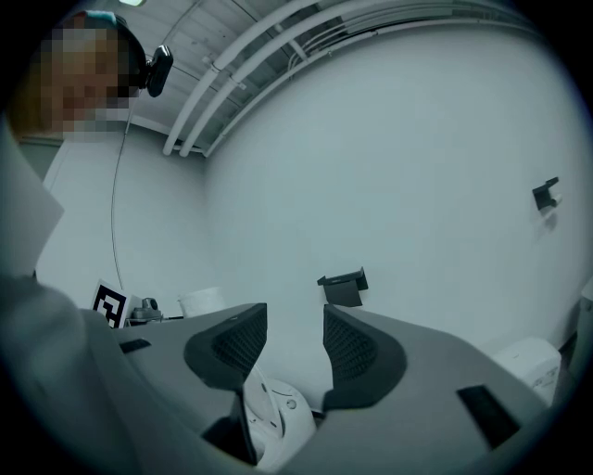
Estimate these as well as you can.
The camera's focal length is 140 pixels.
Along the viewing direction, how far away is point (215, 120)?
about 49.1 inches
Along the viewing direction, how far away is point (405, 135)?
about 17.8 inches
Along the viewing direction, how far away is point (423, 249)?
about 16.9 inches
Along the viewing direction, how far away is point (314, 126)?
about 27.6 inches
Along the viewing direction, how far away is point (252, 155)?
about 38.4 inches
